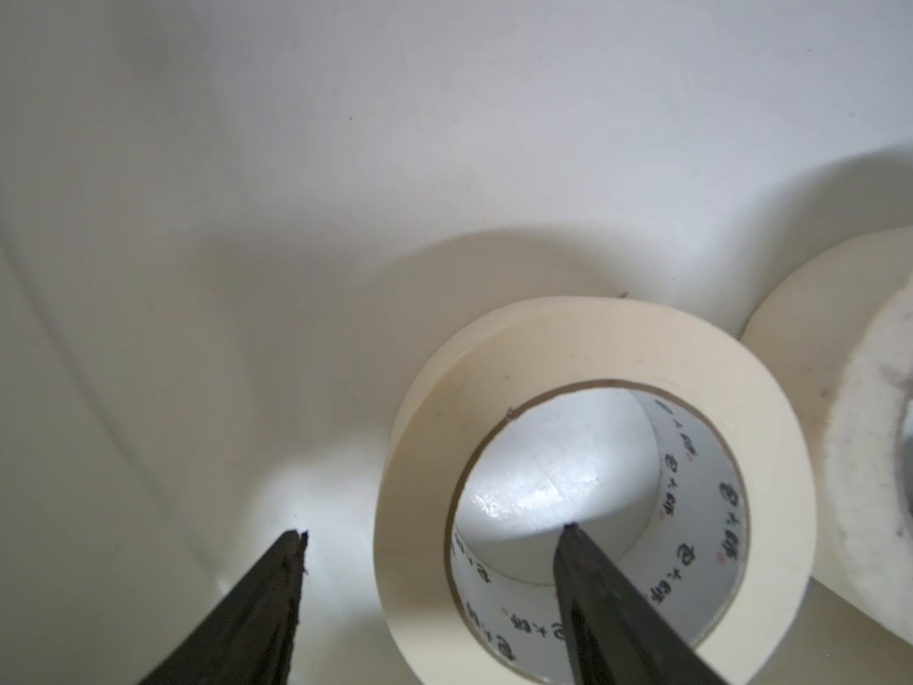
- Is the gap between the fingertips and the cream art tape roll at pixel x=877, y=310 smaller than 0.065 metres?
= no
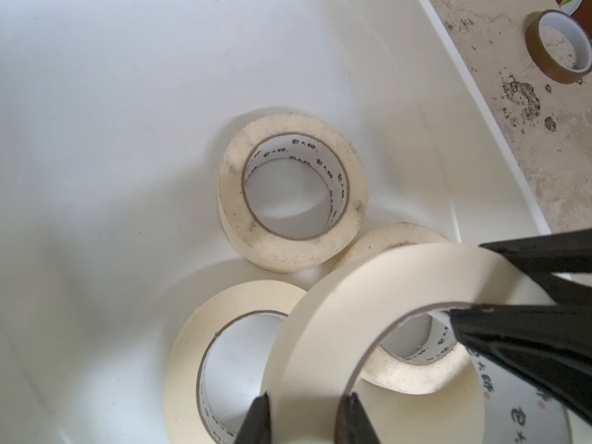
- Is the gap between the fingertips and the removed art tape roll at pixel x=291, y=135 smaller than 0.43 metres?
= yes
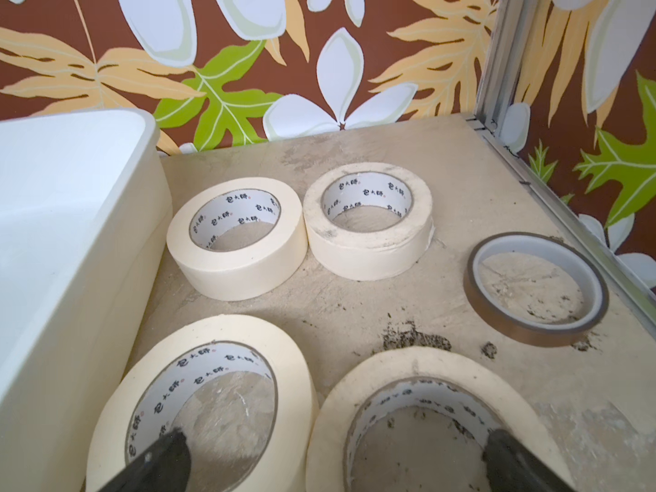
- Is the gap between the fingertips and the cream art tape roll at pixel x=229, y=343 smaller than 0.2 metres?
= yes
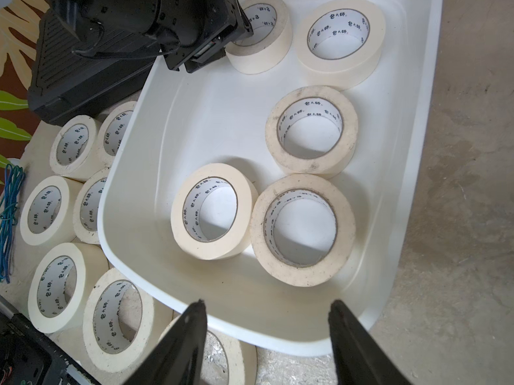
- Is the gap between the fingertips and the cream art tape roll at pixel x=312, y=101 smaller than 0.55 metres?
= yes
